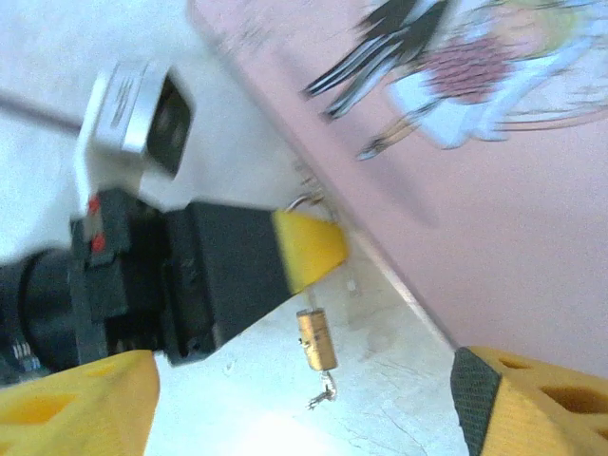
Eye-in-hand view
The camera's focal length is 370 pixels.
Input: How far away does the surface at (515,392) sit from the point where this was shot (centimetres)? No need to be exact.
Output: About 7 cm.
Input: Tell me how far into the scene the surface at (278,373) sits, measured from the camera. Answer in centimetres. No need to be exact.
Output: The depth is 22 cm.
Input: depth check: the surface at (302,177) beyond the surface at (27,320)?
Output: yes
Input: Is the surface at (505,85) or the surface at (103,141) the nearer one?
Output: The surface at (505,85) sits closer.
